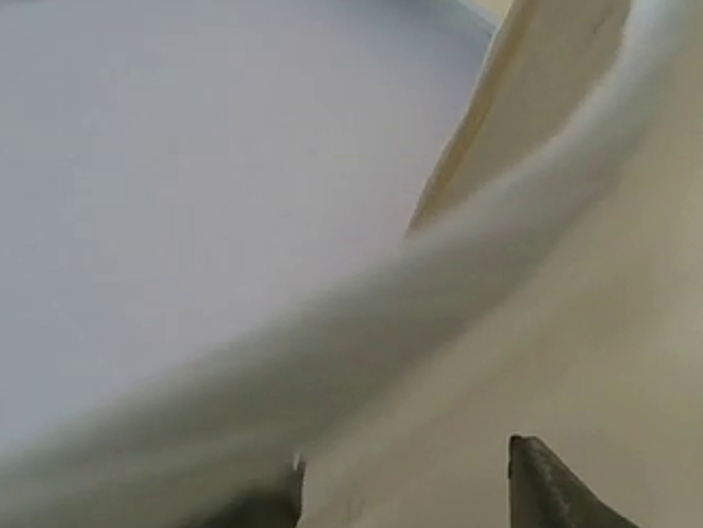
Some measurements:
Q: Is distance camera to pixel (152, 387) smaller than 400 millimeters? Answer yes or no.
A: Yes.
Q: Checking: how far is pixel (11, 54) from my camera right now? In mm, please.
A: 354 millimeters.
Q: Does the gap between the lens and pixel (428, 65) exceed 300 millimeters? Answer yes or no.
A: Yes.
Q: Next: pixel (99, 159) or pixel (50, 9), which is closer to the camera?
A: The closer one is pixel (99, 159).
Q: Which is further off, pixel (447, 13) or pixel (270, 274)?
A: Farther: pixel (447, 13)
